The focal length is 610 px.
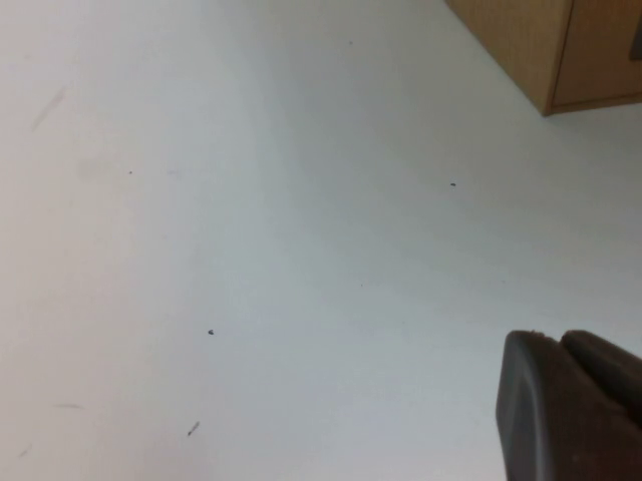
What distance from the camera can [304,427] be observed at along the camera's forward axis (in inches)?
8.21

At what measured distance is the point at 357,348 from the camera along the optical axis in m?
0.23

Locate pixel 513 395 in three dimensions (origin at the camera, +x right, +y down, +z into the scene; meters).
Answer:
(0.034, 0.026, 0.109)

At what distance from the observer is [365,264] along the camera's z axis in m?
0.27

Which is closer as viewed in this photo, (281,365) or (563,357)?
(563,357)

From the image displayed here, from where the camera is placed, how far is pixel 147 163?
1.106ft

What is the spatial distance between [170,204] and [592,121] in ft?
0.77

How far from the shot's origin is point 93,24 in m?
0.50

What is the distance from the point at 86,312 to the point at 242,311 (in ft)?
0.21

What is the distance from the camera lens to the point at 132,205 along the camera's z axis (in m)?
0.31

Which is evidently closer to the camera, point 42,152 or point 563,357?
point 563,357

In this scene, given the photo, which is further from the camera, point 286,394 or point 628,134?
point 628,134

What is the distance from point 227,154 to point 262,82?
0.279 ft

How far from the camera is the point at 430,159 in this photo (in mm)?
322

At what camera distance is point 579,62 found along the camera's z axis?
33.0cm

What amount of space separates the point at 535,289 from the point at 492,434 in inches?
2.89

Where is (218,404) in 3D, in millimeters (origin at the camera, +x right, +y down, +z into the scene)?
(-37, 57, 219)
